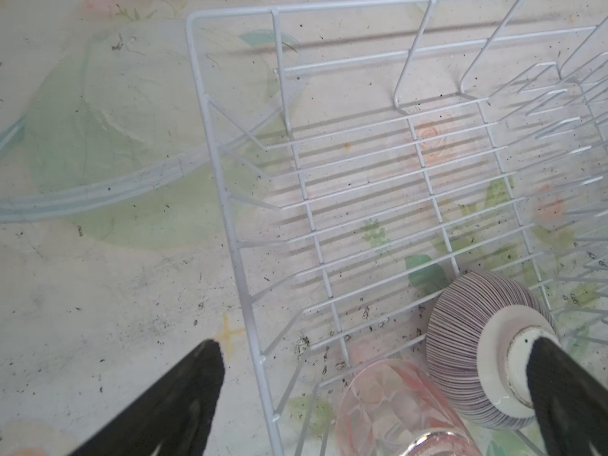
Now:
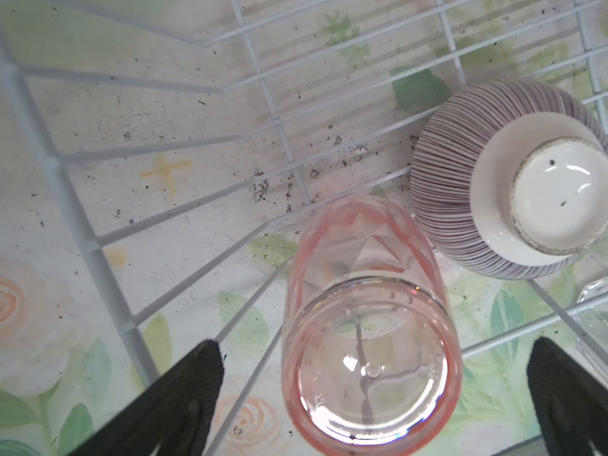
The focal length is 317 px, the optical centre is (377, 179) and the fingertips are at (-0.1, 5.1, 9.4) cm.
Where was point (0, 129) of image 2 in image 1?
[91, 300]
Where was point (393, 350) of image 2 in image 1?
out of view
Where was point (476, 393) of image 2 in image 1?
out of view
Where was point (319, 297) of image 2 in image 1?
[407, 454]
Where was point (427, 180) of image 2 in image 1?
[442, 348]
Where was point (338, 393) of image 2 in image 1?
out of view
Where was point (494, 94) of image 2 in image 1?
[481, 287]
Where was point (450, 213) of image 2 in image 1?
[461, 376]
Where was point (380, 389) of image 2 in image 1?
out of view
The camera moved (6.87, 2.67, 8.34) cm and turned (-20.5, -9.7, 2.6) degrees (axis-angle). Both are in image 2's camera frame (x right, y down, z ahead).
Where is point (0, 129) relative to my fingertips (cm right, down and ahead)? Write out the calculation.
Match in image 1: (91, 300)
Lens distortion: small
Without the rotation = (91, 300) rotated by (20.5, 9.7, -2.6) degrees = (193, 184)
Parallax in x = 193 - 0 = 193 px
Pixels from centre = 193 - 377 = -184 px
Depth = (focal length · move right - pixels from centre · move ahead) / parallax = (317 · 6.87 - (-184) · 8.34) / 193 = (2177.79 - (-1534.56)) / 193 = 3712.35 / 193 = 19.2 cm
Right of the camera ≈ -22.9 cm
Down from the camera ≈ -2.8 cm
From the fingertips = (right, down, depth) - fingertips = (-22.9, -2.8, 19.2) - (-0.1, 5.1, 9.4) = (-22.8, -7.9, 9.8) cm
Between the fingers? no
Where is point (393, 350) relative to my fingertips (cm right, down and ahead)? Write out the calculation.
Match in image 1: out of view, so can't triangulate
Estimated depth ≈ 10.9 cm
Right of the camera ≈ 0.6 cm
Down from the camera ≈ 5.5 cm
From the fingertips = (right, down, depth) - fingertips = (0.6, 5.5, 10.9) - (-0.1, 5.1, 9.4) = (0.7, 0.4, 1.5) cm
Between the fingers? maybe
